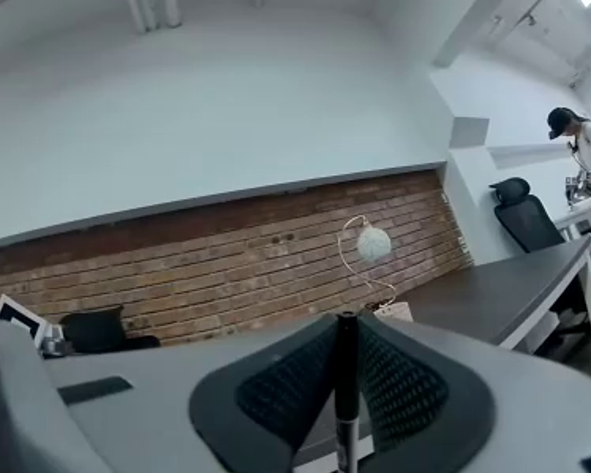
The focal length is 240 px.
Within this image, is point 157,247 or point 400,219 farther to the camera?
point 400,219

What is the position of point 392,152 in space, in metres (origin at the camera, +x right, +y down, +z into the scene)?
(0.562, -0.491, 1.259)

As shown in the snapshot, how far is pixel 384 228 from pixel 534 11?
3.576m

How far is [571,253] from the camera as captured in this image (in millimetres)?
442

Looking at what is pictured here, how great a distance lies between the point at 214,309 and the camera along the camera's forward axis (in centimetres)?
109.2

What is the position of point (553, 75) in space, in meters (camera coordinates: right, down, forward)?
(4.710, -2.929, 2.133)

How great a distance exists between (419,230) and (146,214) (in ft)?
4.793

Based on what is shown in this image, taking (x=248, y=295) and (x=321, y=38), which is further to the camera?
(x=321, y=38)

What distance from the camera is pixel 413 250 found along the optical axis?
4.129ft

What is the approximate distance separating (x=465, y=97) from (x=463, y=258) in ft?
3.772

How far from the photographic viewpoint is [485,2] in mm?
717

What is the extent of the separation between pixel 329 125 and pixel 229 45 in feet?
3.113

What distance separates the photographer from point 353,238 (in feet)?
4.090

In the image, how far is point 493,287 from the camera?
0.587 meters

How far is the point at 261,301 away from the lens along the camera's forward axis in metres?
1.122

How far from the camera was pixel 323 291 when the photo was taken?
45.63 inches

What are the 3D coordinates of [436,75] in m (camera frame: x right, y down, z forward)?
(0.953, -1.128, 1.231)

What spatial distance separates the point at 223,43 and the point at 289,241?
142.0cm

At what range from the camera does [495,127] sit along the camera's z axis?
1481 millimetres

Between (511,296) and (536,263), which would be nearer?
(511,296)

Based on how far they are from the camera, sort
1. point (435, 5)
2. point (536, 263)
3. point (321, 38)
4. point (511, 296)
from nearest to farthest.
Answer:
1. point (511, 296)
2. point (536, 263)
3. point (435, 5)
4. point (321, 38)

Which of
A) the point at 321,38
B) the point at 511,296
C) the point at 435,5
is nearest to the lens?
the point at 511,296

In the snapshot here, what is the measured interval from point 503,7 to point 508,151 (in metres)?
1.886
